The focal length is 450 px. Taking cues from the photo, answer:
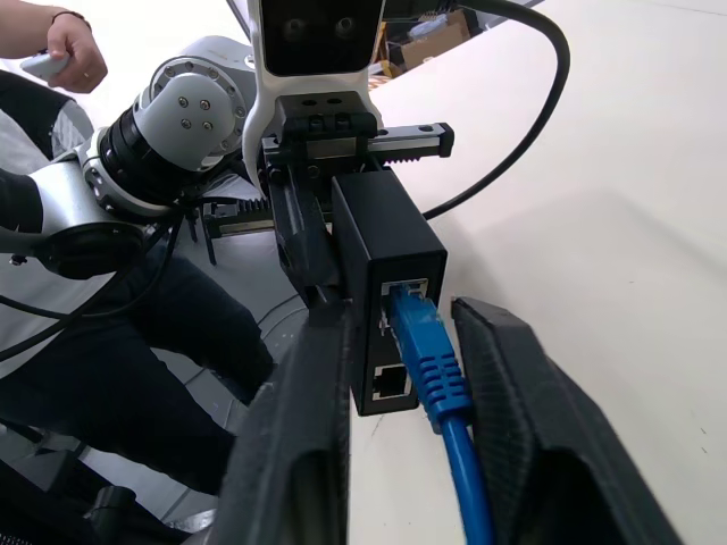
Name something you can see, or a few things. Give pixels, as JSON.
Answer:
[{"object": "cable", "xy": [433, 365]}]

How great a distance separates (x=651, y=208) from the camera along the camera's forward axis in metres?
0.248

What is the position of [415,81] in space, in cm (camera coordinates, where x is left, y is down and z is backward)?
(-7.2, -23.9, -55.9)

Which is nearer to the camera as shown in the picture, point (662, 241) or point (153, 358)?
point (662, 241)

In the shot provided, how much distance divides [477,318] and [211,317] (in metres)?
0.769

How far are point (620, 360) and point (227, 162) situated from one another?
22.1 centimetres

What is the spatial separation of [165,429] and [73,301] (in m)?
0.266

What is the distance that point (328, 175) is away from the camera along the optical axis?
0.165m

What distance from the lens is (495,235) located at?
11.24 inches

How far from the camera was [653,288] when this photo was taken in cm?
21.2

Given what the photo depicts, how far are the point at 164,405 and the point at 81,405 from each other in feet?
0.378

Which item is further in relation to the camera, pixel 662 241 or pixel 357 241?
pixel 662 241

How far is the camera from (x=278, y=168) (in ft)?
0.520

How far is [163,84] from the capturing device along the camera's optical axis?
22.7 centimetres

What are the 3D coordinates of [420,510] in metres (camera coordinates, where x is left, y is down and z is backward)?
(-0.026, 0.099, -0.185)

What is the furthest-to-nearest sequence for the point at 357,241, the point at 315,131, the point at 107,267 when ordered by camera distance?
1. the point at 107,267
2. the point at 315,131
3. the point at 357,241

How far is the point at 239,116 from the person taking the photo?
0.235m

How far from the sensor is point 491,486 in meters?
0.069
